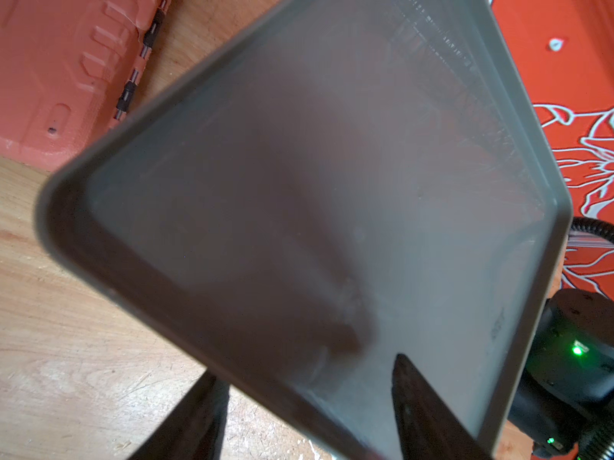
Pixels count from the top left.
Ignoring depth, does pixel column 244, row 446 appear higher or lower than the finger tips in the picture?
Pixel column 244, row 446 is lower in the picture.
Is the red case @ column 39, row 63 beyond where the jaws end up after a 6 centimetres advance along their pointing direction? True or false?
true
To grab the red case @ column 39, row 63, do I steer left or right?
The red case @ column 39, row 63 lies to the gripper's left.
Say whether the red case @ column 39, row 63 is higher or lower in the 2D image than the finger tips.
In the 2D image, the red case @ column 39, row 63 appears higher than the finger tips.
